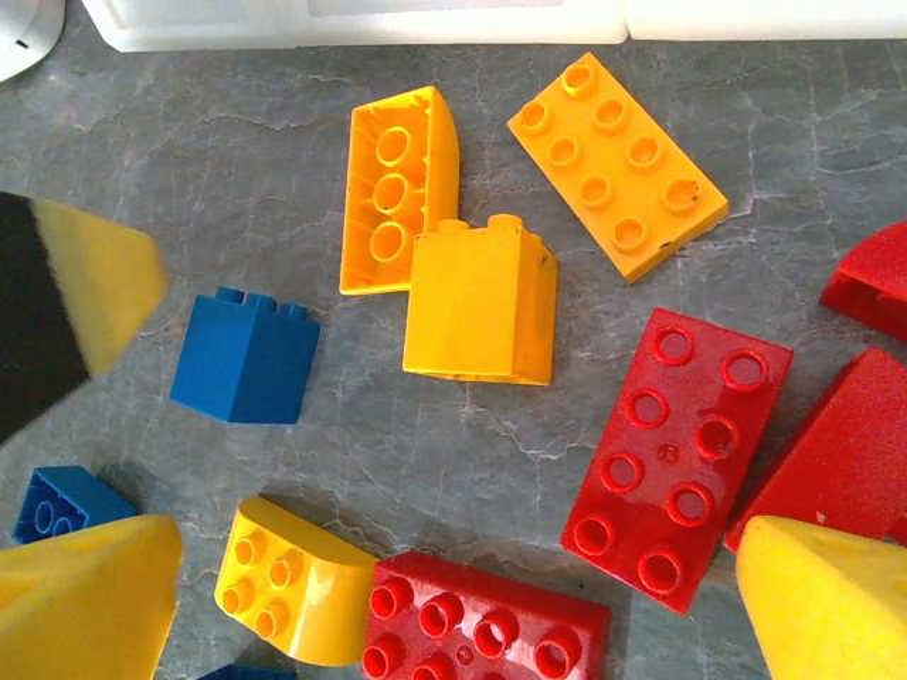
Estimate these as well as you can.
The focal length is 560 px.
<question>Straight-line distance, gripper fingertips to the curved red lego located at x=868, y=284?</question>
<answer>It measures 9.0 centimeters.</answer>
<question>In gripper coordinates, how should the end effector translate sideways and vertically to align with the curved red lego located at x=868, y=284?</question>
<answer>Move the gripper 7.8 centimeters to the right and 3.5 centimeters up.</answer>
